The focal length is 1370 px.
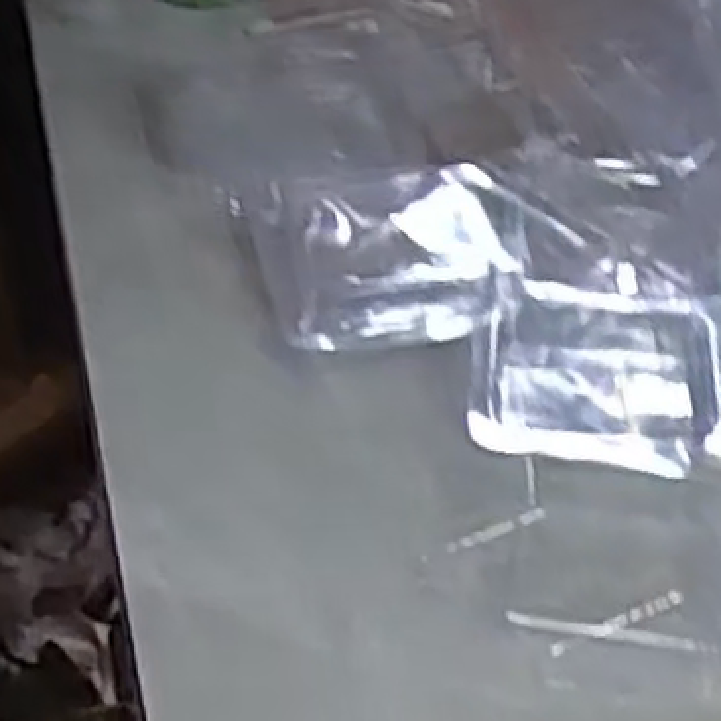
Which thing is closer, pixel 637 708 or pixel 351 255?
pixel 637 708

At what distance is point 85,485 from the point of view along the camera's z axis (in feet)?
2.80

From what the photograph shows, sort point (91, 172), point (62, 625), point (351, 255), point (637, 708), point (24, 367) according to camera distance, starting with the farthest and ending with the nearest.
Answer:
point (24, 367) → point (62, 625) → point (91, 172) → point (351, 255) → point (637, 708)

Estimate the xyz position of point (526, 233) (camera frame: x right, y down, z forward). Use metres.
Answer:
(0.063, -0.048, 0.519)

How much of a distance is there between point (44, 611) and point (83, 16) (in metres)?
0.35

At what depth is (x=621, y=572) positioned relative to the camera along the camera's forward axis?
45.5 centimetres

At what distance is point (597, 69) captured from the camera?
1.941 ft

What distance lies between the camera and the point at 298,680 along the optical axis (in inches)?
17.22

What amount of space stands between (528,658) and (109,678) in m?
0.39

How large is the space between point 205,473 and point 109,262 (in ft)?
0.39

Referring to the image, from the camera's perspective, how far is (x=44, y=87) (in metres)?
0.61

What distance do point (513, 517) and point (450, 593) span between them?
0.04m

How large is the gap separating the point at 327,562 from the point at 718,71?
25.7 cm

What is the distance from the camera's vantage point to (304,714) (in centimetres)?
43.1

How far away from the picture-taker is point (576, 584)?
45.5 centimetres

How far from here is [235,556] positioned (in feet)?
1.52

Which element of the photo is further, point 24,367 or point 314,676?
point 24,367

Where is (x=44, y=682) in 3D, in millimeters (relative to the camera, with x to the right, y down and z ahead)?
(-190, 194, 868)

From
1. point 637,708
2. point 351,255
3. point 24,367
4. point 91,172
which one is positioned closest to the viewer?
point 637,708

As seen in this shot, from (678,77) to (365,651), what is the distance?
271 millimetres

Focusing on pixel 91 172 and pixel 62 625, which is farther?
pixel 62 625

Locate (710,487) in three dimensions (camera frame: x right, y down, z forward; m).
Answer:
(0.120, 0.044, 0.468)

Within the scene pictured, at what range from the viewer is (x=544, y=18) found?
1.991ft
